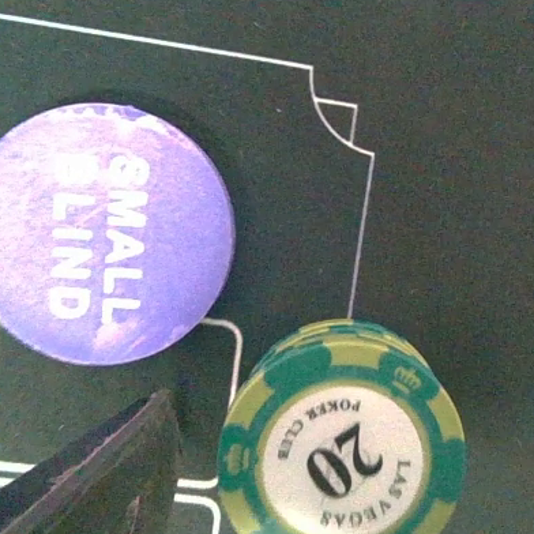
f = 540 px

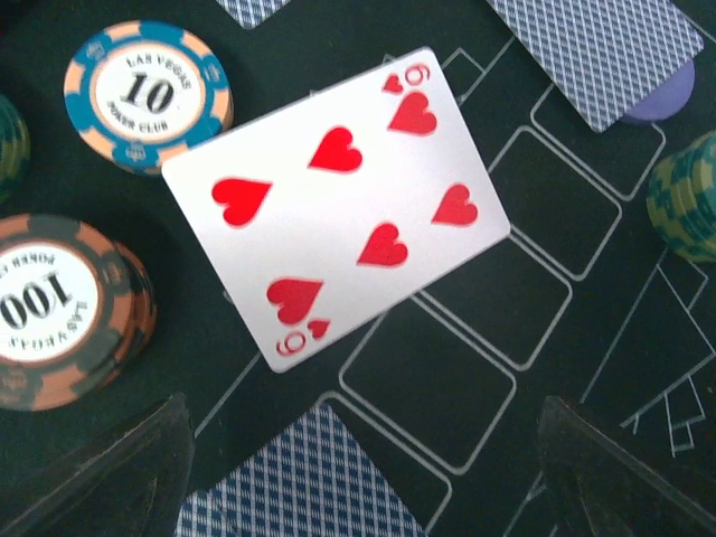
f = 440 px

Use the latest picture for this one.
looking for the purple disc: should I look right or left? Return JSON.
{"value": "right"}
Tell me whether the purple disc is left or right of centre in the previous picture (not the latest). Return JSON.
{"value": "left"}
